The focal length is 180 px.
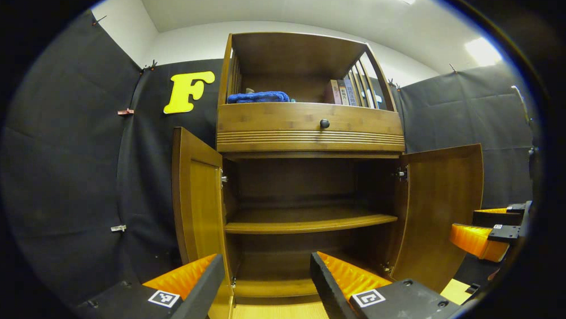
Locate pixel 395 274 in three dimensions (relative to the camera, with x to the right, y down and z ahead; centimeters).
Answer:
(39.1, 41.3, 39.2)

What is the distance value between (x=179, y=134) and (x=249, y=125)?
30.1 centimetres

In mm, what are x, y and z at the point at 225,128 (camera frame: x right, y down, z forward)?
(-152, -97, 458)

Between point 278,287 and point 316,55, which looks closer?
point 278,287

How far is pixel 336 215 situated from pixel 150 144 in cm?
97.5

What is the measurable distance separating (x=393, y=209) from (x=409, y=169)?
0.163 meters

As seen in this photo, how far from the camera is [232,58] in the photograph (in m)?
0.606

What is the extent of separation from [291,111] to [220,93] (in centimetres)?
22.7

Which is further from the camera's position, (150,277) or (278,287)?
(150,277)

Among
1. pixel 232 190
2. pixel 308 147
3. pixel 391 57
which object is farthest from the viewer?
pixel 391 57

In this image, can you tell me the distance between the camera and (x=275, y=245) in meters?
0.758

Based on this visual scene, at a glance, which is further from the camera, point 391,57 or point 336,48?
point 391,57

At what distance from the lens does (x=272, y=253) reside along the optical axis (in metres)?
0.749

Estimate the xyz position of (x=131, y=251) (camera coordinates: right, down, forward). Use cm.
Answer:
(-81.9, 56.0, 59.8)

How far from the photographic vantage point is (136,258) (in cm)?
60.5

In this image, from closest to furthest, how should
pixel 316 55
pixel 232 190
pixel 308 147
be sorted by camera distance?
pixel 308 147 → pixel 232 190 → pixel 316 55

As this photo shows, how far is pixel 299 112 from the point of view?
48.6 centimetres

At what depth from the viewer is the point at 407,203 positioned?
0.424 m

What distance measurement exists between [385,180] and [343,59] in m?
0.661

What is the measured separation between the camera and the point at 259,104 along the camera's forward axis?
48.5 cm

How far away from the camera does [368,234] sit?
0.640 meters

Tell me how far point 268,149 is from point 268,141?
0.074 feet

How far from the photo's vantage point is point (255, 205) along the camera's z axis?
30.00 inches
